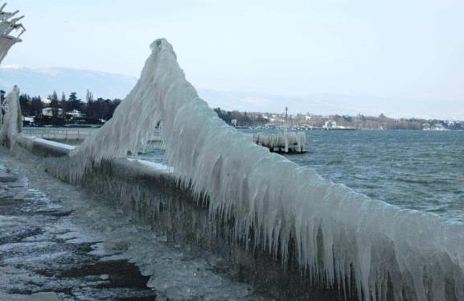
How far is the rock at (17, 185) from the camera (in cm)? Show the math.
Endpoints: (8, 185), (24, 184)
True size ≈ 37.7 cm
Size in pixels = √((24 - 8)² + (185 - 184)²) = 16 px
Focal length ≈ 490 px
Distance = focal length × true size / size in pixels = 490 × 37.7 / 16 = 1154.6 cm
